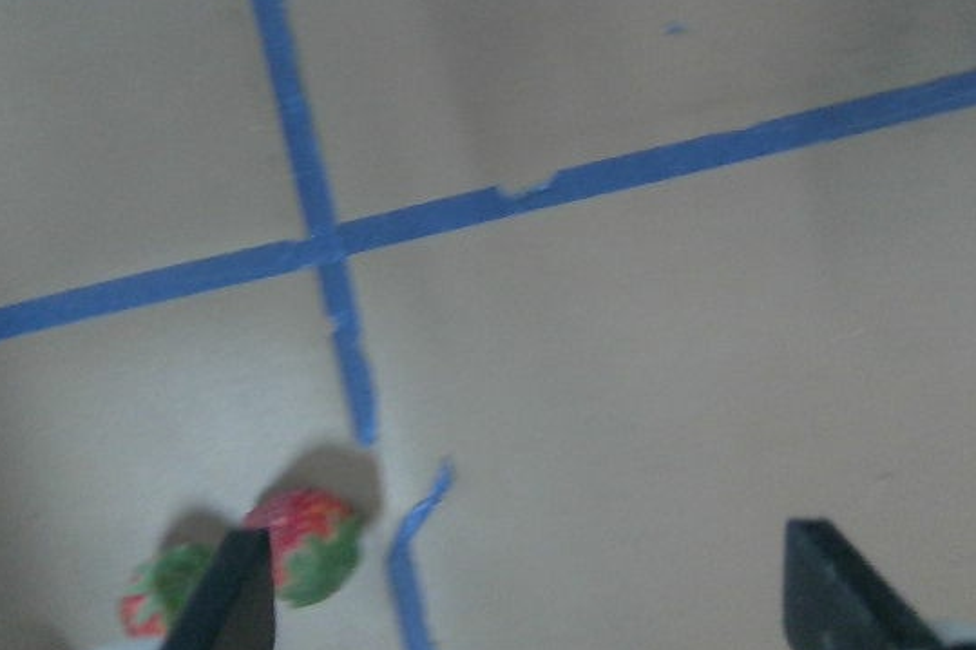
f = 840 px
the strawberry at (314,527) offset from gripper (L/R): left: 0.053 m
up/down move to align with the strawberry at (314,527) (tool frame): down: 0.030 m
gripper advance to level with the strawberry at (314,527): 0.071 m
